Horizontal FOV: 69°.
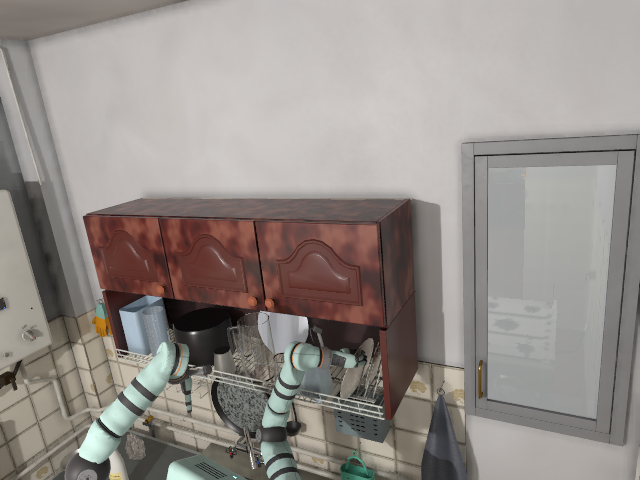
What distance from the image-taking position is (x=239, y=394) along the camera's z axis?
209.2cm

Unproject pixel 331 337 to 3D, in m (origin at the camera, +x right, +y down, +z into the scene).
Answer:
(0.044, 0.370, 1.775)

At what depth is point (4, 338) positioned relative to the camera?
6.286ft

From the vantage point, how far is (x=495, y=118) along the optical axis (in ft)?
4.291

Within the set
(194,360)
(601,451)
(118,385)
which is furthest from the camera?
(118,385)

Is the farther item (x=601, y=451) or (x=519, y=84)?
(x=601, y=451)

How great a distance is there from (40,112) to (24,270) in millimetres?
728

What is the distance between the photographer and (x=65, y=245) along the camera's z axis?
89.27 inches

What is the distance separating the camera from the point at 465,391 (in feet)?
5.191

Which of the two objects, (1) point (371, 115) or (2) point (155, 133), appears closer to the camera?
(1) point (371, 115)

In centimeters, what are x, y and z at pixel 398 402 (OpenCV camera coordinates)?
(24.5, 50.7, 145.8)

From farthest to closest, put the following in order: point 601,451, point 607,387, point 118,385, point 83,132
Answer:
point 118,385, point 83,132, point 601,451, point 607,387

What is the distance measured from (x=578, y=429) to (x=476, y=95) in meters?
1.063

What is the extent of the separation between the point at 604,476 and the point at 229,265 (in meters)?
1.360

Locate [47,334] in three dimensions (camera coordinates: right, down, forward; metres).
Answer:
(-1.211, 0.420, 2.077)

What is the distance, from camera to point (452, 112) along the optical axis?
4.444ft

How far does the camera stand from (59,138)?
2.167 m

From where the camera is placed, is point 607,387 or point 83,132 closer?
point 607,387

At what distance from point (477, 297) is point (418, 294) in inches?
7.77

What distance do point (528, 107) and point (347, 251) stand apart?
62.5 cm

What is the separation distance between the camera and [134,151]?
1975 mm

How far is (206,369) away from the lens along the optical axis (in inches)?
44.95

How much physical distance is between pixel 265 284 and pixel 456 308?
24.66 inches
